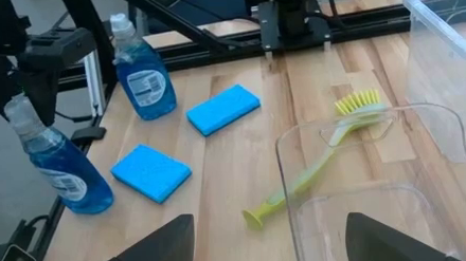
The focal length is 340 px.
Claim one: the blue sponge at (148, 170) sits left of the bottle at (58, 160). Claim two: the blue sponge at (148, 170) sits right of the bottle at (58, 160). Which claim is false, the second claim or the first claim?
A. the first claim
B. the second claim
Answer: A
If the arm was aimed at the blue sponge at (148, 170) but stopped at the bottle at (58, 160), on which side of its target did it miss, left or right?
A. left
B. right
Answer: A
